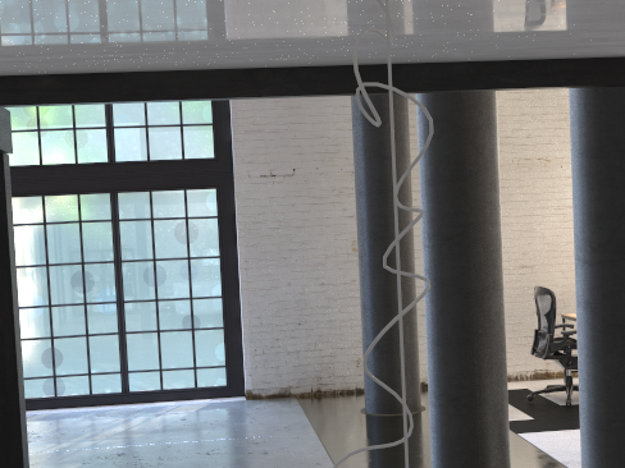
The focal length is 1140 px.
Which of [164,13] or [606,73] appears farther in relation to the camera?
[606,73]

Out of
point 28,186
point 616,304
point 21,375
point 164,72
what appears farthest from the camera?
point 28,186

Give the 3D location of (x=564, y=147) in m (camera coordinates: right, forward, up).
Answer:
(2.65, 11.96, 0.91)

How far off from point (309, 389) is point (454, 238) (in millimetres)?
4806

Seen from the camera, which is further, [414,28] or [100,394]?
[100,394]

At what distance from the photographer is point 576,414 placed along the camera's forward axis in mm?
9863

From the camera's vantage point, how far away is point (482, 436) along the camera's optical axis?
23.9ft

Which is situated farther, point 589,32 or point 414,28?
point 589,32

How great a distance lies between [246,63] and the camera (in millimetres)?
3190

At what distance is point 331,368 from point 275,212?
1.71 metres

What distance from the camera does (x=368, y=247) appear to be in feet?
34.1

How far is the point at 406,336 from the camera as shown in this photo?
1040 cm

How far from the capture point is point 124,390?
1181 centimetres

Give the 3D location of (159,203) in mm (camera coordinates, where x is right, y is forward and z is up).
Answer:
(-1588, 11867, 309)

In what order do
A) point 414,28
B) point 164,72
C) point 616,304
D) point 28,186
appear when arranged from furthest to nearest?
point 28,186 → point 616,304 → point 164,72 → point 414,28

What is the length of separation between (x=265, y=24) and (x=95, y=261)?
9498mm

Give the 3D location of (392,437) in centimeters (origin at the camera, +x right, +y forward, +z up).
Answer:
(66, 928, -168)

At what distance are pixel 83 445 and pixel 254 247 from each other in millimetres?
2940

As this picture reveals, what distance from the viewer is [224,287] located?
39.0 ft

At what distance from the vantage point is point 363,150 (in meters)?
10.4

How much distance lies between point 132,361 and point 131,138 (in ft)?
7.58

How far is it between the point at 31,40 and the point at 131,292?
368 inches

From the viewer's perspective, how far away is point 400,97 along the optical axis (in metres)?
10.4
